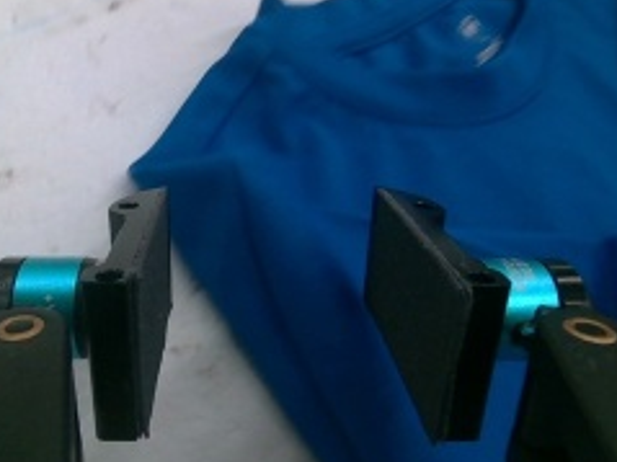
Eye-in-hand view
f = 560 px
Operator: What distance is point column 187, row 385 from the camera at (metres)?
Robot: Point column 187, row 385 sits about 0.112 metres away.
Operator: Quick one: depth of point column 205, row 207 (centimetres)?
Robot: Maybe 11.9 centimetres.
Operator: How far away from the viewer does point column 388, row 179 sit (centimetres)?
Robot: I'd say 15.6 centimetres.
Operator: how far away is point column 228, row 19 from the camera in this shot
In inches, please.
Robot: Depth: 6.9 inches.
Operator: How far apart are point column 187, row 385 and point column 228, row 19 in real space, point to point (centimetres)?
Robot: My estimate is 11.8 centimetres.
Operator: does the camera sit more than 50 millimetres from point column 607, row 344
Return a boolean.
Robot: true
